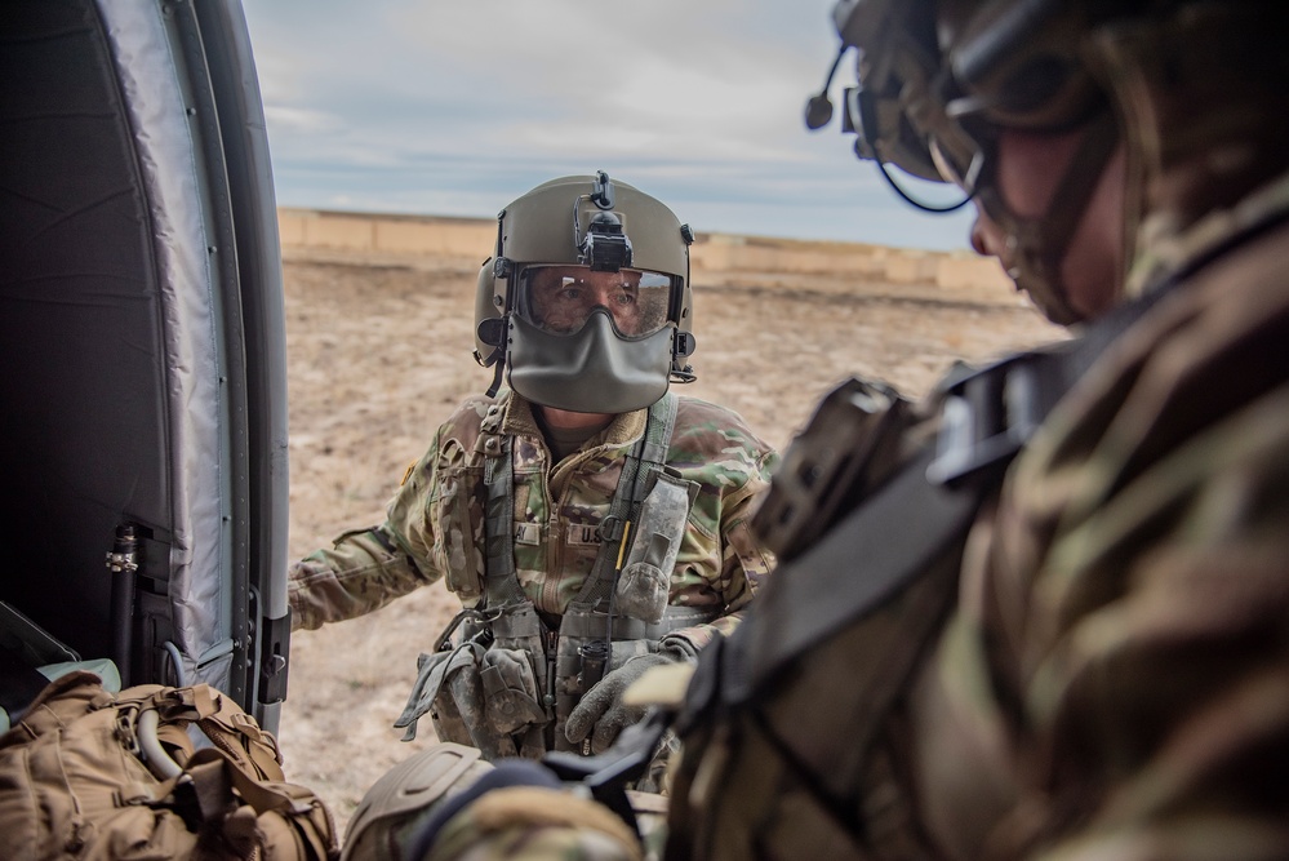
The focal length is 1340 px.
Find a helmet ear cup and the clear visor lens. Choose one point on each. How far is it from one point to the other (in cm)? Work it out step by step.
Helmet ear cup: pixel (490, 314), depth ≈ 183.9 cm
Clear visor lens: pixel (591, 293), depth ≈ 176.4 cm
Difference in the image plane ≈ 14.2 cm
Depth difference = 183.9 − 176.4 = 7.5 cm
Distance = √(difference in the image plane² + depth difference²) = √(14.2² + 7.5²) = 16.1 cm
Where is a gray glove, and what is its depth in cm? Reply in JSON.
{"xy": [609, 702], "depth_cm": 163.3}
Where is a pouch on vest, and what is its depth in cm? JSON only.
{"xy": [654, 549], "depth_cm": 169.0}
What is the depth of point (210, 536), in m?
1.573
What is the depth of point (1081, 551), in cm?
75.5
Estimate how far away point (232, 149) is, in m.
1.519
